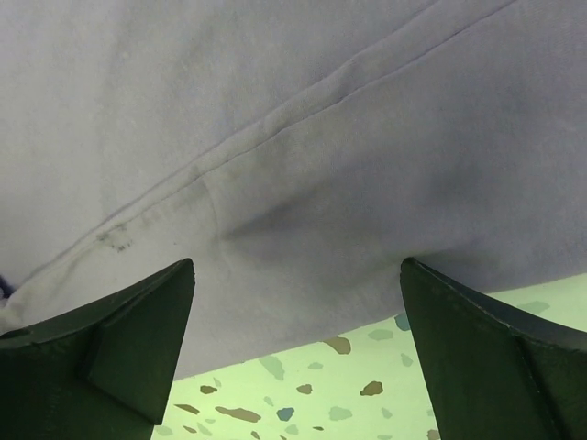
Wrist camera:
Relative to the camera, the point at (413, 299) sits at a depth of 13.6 centimeters.
In camera coordinates, the point at (503, 258) has a depth of 13.8 centimeters.
The camera is separated from the point at (382, 356) by 17.7 centimeters.
